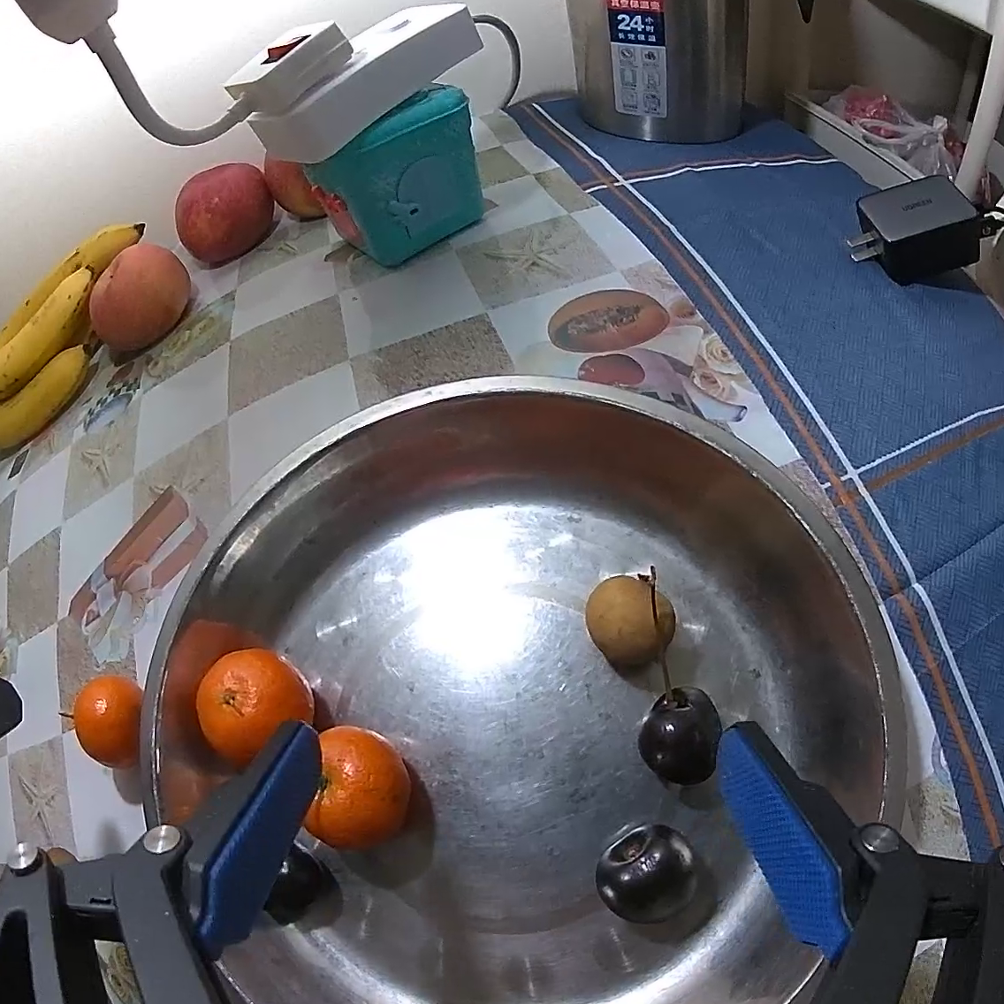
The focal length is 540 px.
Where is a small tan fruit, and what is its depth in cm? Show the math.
Position in the image: (627, 621)
Endpoints: (602, 580), (657, 658)
Size in pixels = √((657 - 602)² + (658 - 580)²) = 95 px
Actual size ≈ 2.7 cm
Distance = focal length · actual size / size in pixels = 540 · 2.7 / 95 = 15.3 cm
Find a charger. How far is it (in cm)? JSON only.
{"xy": [915, 229], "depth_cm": 17.2}
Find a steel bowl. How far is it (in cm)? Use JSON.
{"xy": [518, 391], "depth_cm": 16.7}
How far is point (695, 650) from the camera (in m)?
0.16
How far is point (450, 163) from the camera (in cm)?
21.0
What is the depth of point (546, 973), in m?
0.14
